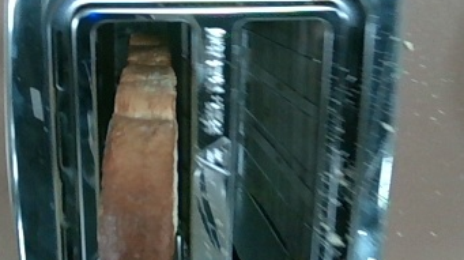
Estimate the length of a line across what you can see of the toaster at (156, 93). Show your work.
Real size ≈ 14.9 cm
Edges: (6, 84), (393, 108)
Apparent size = √((393 - 6)² + (108 - 84)²) = 388 px
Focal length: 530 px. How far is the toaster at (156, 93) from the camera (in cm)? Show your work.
Depth = focal length × real size / apparent size = 530 × 14.9 / 388 = 20.4 cm
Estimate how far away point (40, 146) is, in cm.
19.2
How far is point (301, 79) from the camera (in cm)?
21.2
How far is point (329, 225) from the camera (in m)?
0.22
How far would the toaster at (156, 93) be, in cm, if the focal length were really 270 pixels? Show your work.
Depth = focal length × real size / apparent size = 270 × 14.9 / 388 = 10.4 cm
